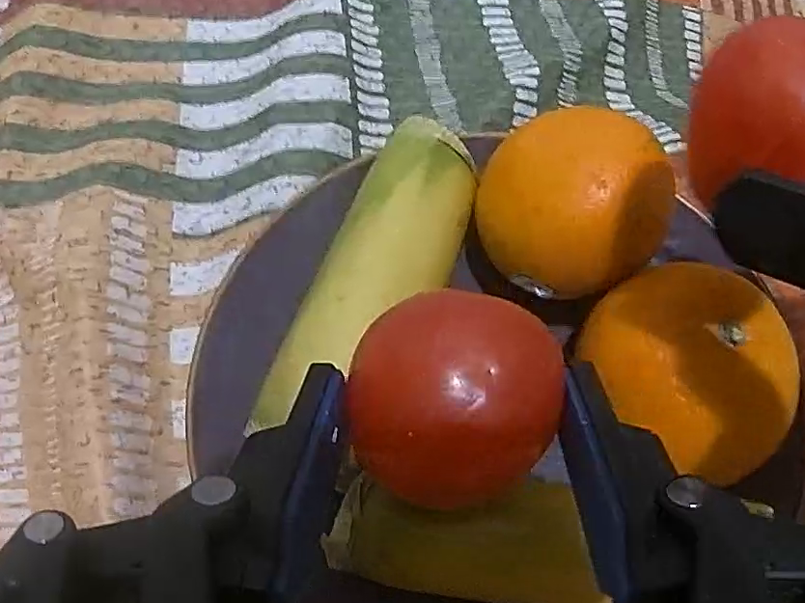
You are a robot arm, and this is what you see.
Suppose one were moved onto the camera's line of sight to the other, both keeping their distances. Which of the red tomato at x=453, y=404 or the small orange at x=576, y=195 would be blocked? the small orange
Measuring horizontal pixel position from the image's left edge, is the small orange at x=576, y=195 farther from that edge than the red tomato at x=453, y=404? yes
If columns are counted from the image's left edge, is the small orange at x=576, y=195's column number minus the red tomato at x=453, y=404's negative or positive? positive
